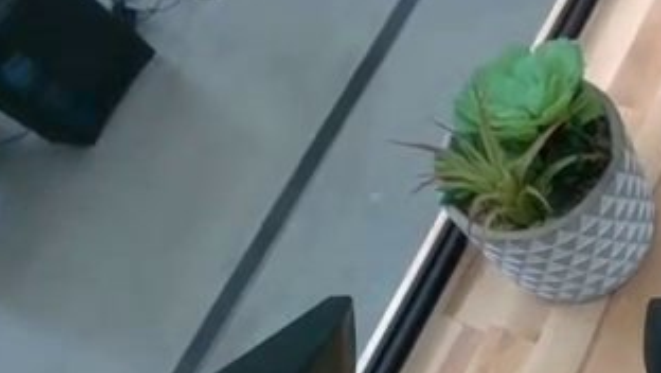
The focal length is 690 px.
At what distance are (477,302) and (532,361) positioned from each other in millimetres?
71

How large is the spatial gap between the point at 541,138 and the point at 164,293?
6.041 feet

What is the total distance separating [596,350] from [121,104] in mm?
2500

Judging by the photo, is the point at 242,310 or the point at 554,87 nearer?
the point at 554,87

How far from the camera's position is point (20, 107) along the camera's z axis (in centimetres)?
249.6

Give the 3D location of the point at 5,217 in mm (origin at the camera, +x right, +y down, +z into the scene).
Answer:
(-1203, 119, 2787)

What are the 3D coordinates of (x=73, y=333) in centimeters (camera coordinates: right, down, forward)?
(-78.1, 45.7, 224.5)

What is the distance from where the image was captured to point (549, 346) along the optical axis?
1.637ft

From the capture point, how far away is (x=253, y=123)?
7.434 ft

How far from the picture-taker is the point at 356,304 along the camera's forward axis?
1686mm

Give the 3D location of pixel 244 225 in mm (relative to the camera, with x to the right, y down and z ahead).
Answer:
(-240, 115, 2052)

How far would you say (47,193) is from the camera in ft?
8.87

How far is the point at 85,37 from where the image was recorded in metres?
2.60

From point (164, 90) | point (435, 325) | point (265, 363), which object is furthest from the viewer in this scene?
point (164, 90)

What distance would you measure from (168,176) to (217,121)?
0.789ft

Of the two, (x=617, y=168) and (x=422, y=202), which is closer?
(x=617, y=168)

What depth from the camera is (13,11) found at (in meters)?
2.43

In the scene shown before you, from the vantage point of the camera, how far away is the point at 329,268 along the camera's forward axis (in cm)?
179.0

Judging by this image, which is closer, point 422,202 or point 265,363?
point 265,363

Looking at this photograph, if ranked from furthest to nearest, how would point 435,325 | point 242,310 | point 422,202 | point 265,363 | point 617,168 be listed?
1. point 242,310
2. point 422,202
3. point 435,325
4. point 617,168
5. point 265,363

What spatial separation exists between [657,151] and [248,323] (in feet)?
4.81

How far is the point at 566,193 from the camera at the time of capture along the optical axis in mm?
416

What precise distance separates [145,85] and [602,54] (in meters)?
2.32
